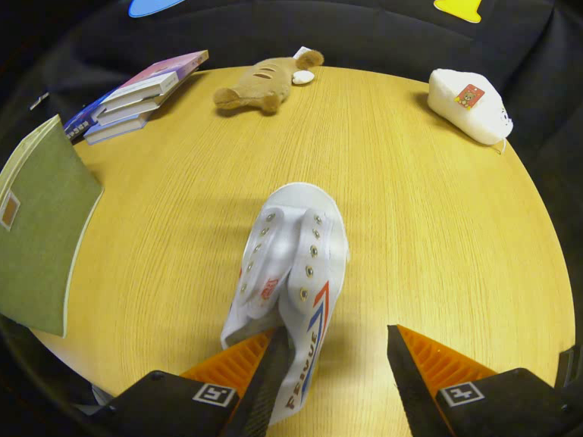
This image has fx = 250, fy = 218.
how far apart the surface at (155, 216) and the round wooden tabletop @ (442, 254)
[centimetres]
It comes to 34.9 centimetres.

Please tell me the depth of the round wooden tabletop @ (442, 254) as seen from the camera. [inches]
It's roughly 9.0 inches from the lens.

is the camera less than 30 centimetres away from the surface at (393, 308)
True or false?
True

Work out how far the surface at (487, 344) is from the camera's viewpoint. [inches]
Looks like 6.5 inches.

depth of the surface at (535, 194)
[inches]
The depth is 10.9 inches.

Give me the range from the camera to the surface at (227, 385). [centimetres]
It's 7.9 centimetres away.

